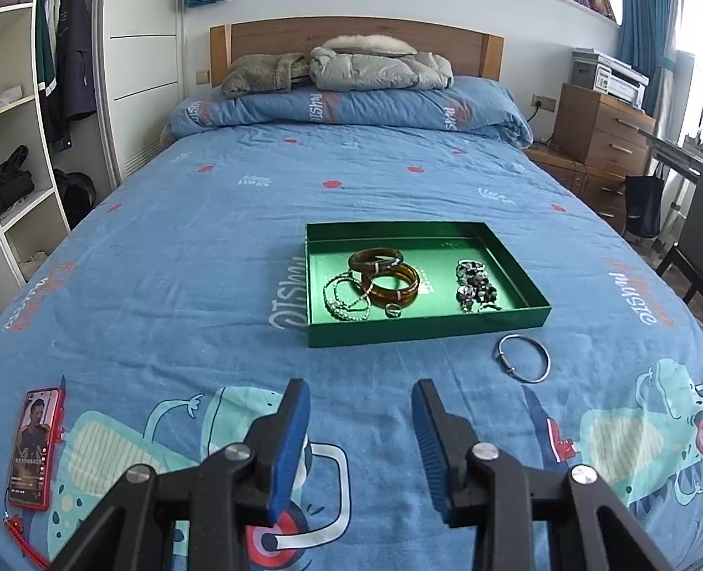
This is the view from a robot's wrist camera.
**Question:** Compared with pixel <136, 305>, is pixel <499, 32> closer to the camera? (yes/no)
**Answer:** no

**Question:** Pixel <283, 200> and pixel <205, 453>: distance, in inches? No need to be exact. Digits only.
**Answer:** 20

**Question:** I want to know how far pixel <205, 453> is from the camera. Give it in inches. No need to be exact. Digits only.
**Answer:** 10

**Question:** Quick check: how far is pixel <403, 96> from pixel <371, 90>, in inches? No need to be exact. Digits only.
**Answer:** 5

